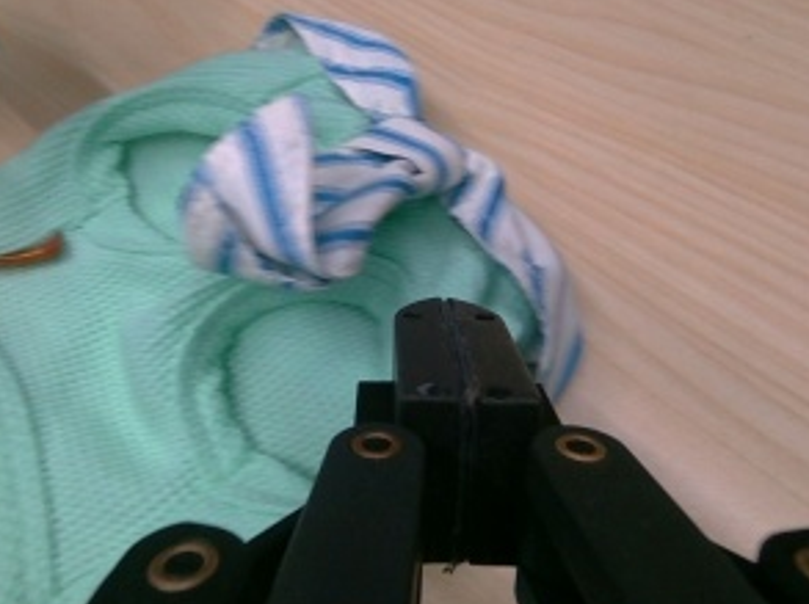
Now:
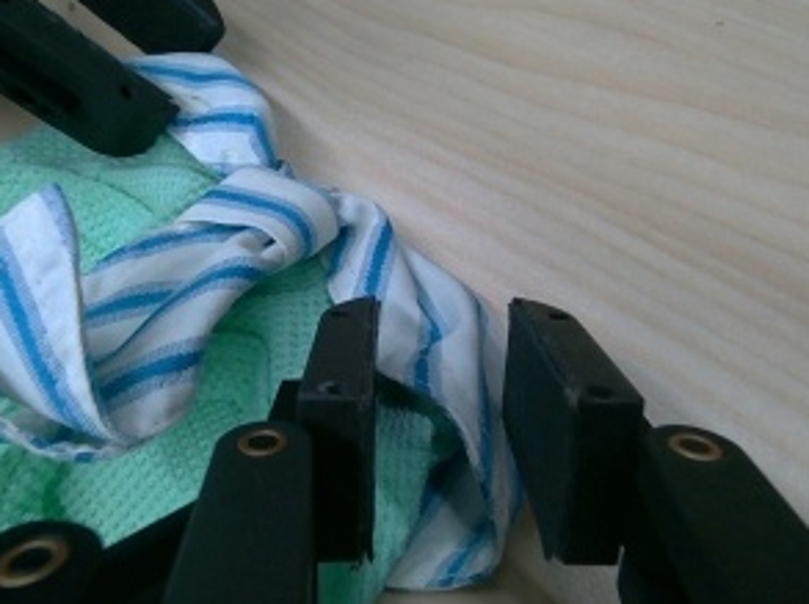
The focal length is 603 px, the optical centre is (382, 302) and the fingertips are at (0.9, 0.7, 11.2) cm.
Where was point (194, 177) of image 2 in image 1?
[357, 117]
